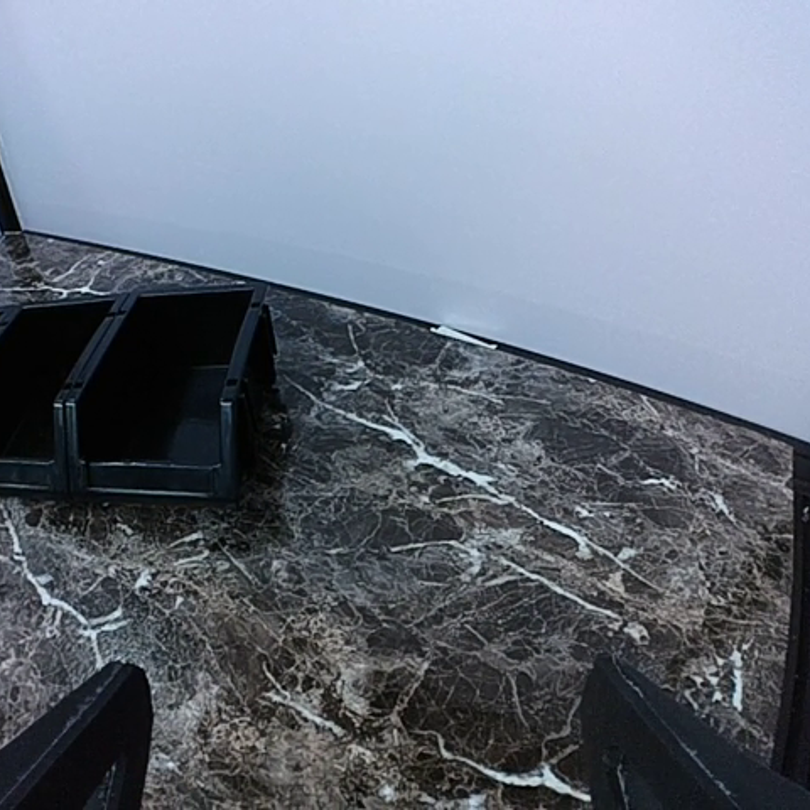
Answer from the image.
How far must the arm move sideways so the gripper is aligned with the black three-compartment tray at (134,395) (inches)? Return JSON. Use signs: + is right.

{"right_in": -7.4}

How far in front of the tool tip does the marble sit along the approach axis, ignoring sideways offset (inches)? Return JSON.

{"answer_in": 9.2}

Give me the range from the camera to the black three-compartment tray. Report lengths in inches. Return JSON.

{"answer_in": 17.4}

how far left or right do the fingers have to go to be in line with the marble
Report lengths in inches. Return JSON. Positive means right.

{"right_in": 2.5}

